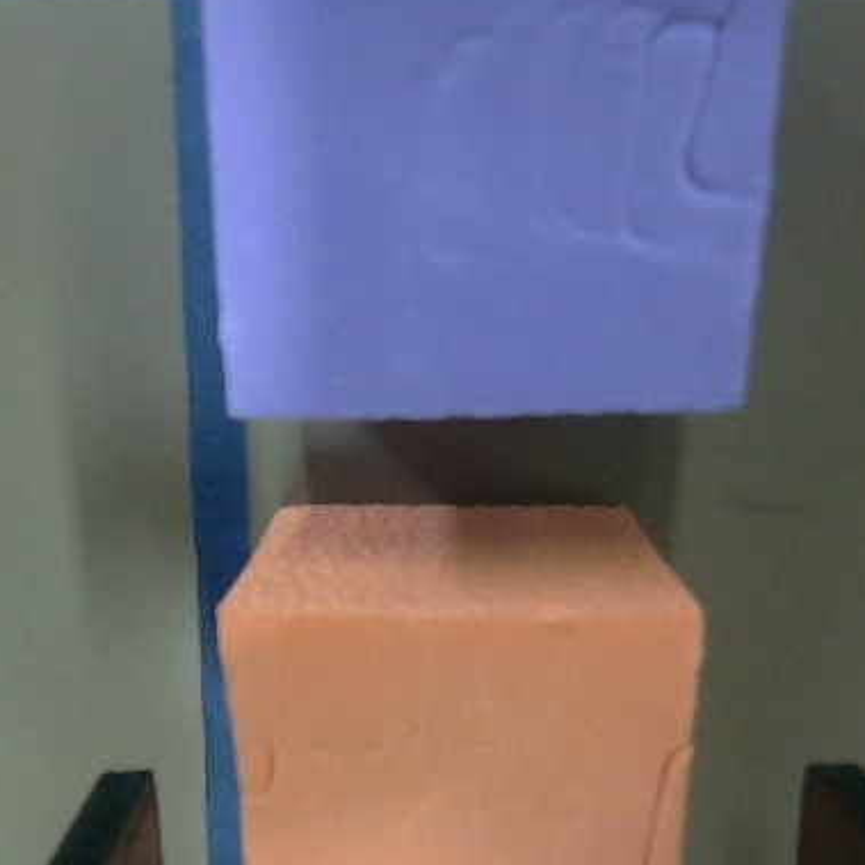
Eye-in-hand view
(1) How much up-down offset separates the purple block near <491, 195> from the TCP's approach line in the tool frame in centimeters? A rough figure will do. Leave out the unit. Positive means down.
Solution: -8
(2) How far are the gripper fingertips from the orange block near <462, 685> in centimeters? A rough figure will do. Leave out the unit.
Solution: 4
